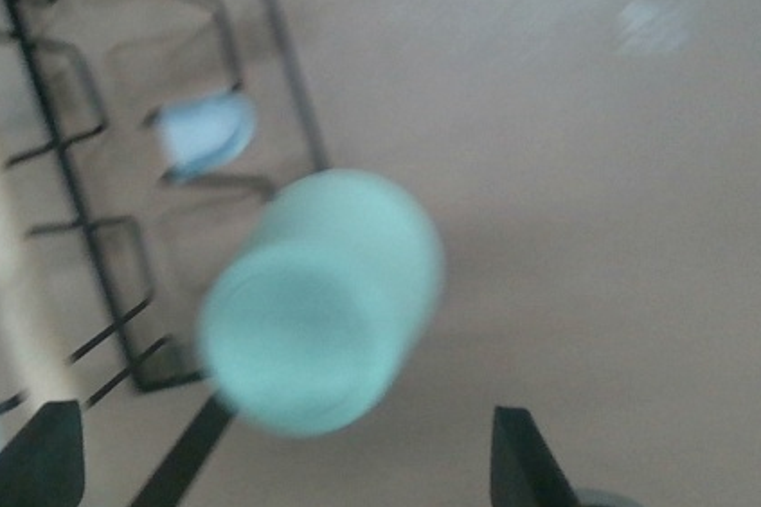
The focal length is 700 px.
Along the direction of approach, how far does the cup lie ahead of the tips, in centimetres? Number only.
4.0
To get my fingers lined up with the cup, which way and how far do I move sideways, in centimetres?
0.6 right
